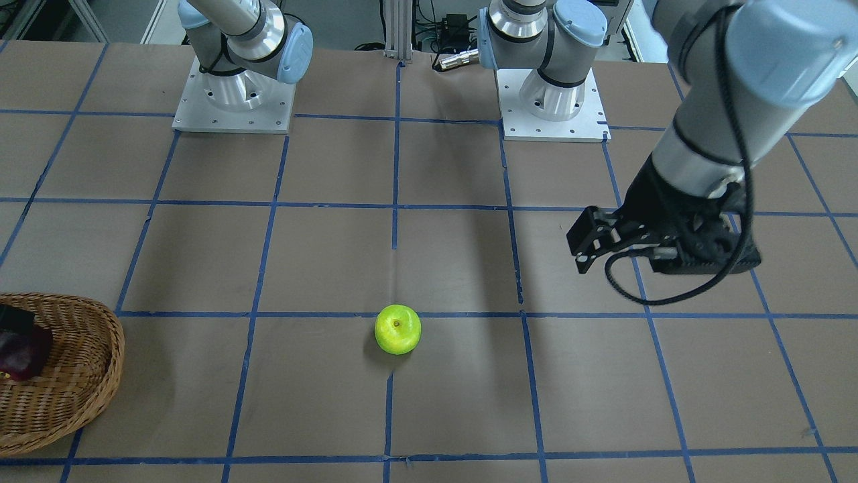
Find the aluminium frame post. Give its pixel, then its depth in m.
(398, 13), 1.088 m
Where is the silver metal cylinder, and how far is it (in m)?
(462, 58), 1.179 m
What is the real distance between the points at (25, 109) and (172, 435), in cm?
84.7
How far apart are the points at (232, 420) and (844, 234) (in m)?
1.26
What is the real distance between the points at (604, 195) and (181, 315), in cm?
86.9
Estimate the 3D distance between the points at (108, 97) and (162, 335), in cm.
63.7
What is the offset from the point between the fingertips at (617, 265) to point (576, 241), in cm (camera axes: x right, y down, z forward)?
-6.6, -2.9, -5.1
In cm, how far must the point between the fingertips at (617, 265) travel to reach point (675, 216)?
15.0
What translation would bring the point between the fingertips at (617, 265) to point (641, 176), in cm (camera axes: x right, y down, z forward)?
-2.9, -8.9, -12.6
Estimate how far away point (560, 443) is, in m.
0.76
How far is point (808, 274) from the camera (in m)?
0.94
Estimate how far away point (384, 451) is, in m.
0.74
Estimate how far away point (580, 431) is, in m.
0.77
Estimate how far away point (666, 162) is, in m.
0.39
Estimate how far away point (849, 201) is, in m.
1.04
